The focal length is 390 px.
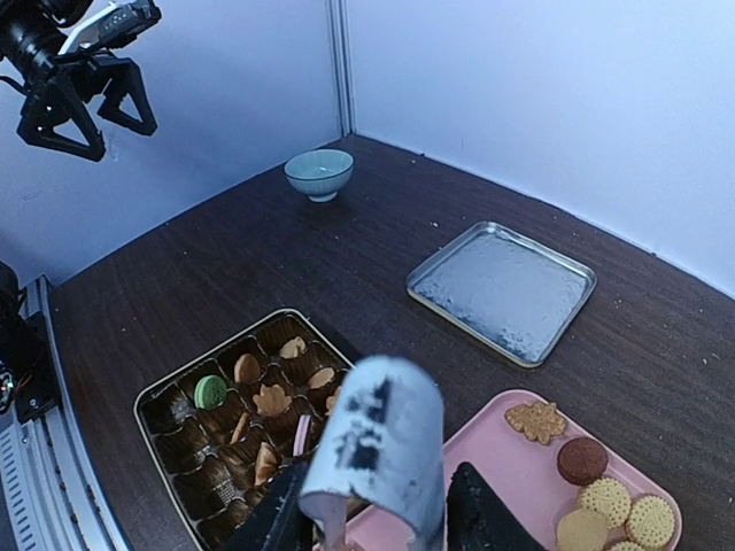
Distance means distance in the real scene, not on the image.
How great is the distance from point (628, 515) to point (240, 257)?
53.9cm

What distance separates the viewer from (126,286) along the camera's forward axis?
48.9 centimetres

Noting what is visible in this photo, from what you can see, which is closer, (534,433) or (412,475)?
(412,475)

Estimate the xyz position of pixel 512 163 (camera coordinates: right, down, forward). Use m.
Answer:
(0.240, -0.189, 0.625)

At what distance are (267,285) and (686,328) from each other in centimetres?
53.8

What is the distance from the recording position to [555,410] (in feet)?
1.008

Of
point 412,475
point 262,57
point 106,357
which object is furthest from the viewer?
point 262,57

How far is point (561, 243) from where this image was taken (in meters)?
0.513

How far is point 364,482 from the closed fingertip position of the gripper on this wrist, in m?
0.028

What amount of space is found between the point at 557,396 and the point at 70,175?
2.462 feet

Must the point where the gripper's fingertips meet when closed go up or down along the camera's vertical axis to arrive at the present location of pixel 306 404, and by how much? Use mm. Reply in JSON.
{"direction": "down", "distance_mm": 52}

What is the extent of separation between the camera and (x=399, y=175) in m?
0.682

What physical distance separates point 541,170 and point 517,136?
70 millimetres

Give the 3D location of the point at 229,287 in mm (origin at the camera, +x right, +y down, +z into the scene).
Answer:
(-184, 18, 476)

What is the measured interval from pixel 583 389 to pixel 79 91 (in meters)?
0.571

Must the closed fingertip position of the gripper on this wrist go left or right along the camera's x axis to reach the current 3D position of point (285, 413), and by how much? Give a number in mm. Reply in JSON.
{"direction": "left", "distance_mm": 73}

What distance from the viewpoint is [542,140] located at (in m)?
0.562

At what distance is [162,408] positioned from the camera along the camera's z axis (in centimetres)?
30.1

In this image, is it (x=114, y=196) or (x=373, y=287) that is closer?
(x=373, y=287)

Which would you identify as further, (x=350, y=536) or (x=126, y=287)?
(x=126, y=287)

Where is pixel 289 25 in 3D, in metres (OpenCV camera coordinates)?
(-0.166, -0.493, 0.658)

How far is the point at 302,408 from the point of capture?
0.987ft

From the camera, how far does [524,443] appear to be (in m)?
0.299

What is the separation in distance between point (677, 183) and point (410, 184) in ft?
1.419

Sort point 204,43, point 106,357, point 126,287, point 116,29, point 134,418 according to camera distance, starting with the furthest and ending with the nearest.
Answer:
point 204,43 → point 126,287 → point 106,357 → point 134,418 → point 116,29

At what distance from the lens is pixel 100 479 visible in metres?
0.278

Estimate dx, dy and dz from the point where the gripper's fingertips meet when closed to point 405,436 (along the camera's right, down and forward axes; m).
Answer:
(0.005, -0.020, -0.015)
